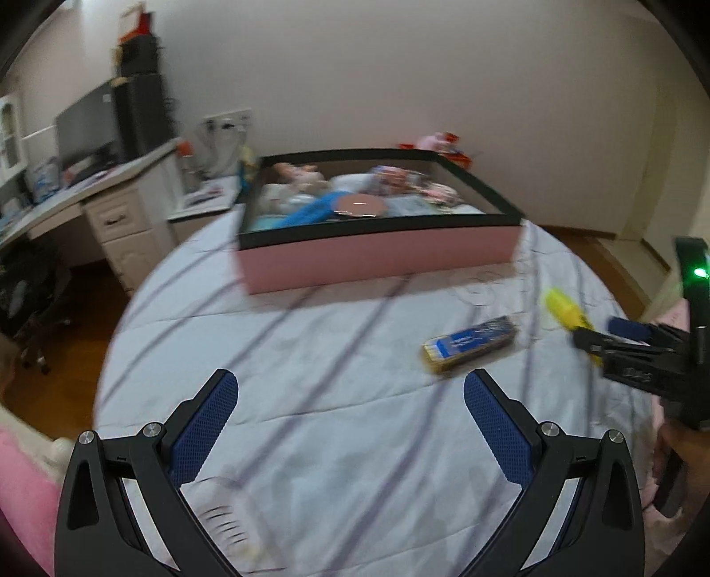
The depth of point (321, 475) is 11.7 cm.
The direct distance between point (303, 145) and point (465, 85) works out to 92.6 cm.
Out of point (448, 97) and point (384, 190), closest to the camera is point (384, 190).
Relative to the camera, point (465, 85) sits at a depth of 102.9 cm.
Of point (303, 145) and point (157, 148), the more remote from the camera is point (303, 145).
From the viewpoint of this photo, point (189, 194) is 106.7 cm away.
